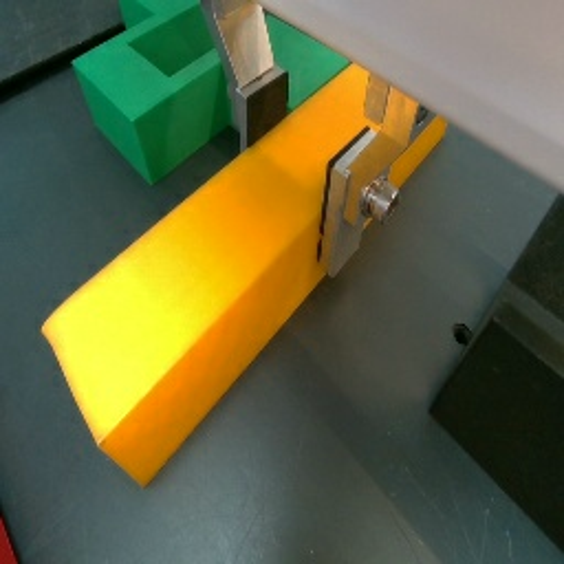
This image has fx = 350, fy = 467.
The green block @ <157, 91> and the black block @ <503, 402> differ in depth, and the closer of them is the black block.
